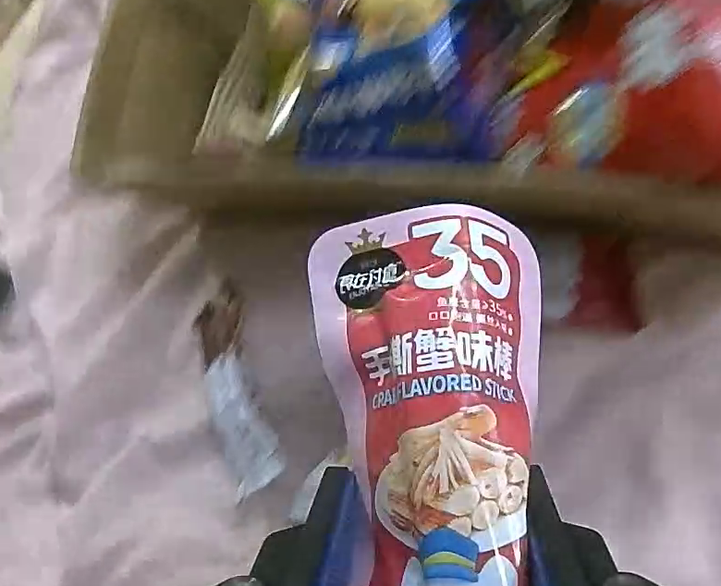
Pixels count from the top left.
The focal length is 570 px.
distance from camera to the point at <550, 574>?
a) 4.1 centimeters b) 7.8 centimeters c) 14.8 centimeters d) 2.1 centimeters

b

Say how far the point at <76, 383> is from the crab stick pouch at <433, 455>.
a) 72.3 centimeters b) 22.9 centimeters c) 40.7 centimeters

b

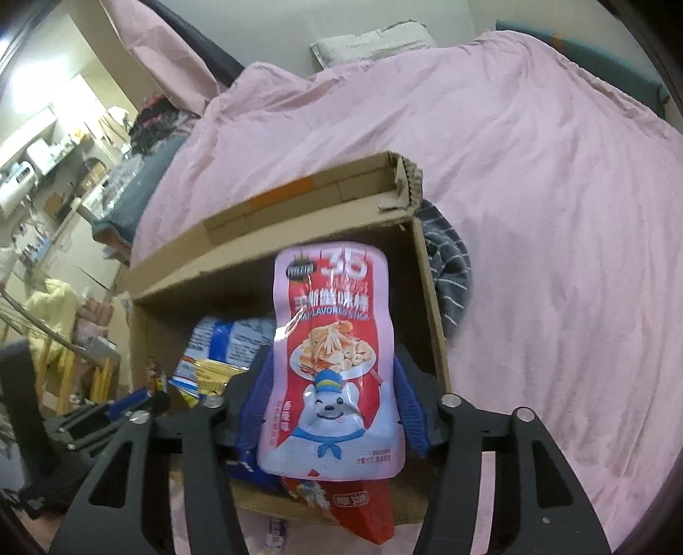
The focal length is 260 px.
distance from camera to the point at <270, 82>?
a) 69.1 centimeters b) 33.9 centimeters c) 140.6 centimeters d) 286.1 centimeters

a

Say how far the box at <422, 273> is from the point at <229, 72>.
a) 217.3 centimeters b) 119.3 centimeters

b

